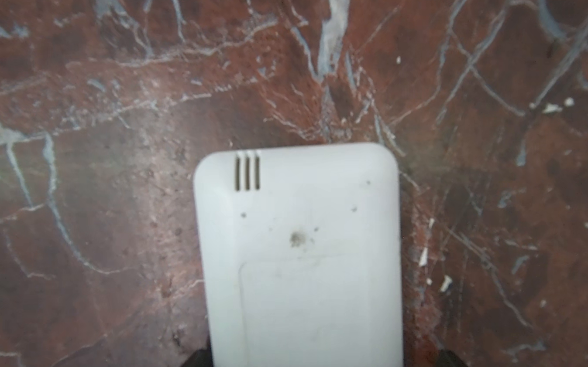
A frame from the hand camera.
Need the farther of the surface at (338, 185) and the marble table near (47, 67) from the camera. marble table near (47, 67)
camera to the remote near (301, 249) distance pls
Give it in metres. 0.077
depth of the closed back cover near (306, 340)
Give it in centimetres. 7.9
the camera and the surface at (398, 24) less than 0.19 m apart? Yep.
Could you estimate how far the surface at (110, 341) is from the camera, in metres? 0.101
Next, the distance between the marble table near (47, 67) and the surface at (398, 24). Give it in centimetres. 10.4
